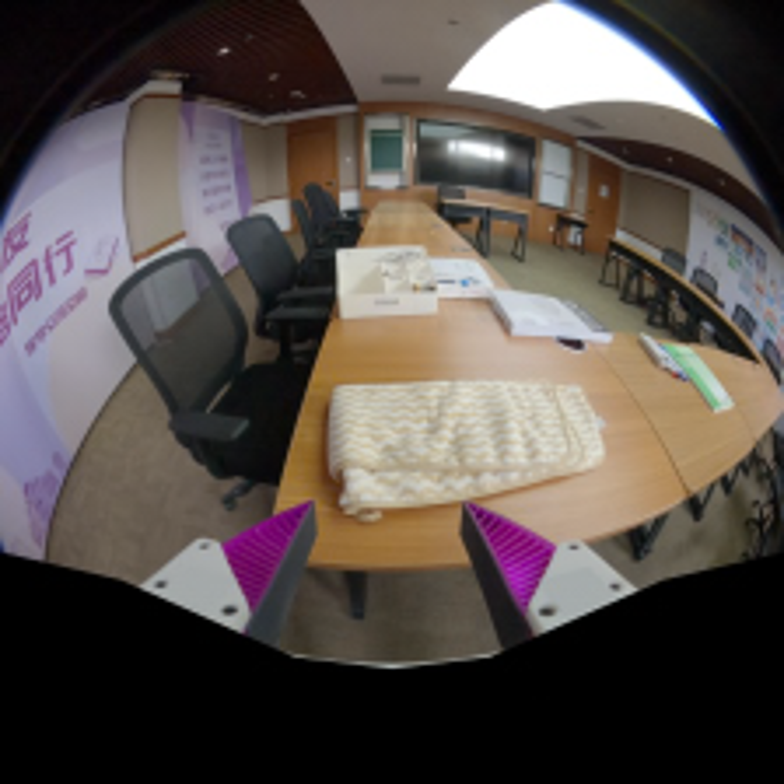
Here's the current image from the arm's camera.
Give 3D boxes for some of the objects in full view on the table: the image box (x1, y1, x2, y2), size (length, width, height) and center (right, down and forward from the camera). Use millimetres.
- folded cream striped towel: [329, 382, 606, 522]; [376, 177, 36]; [114, 51, 374] mm

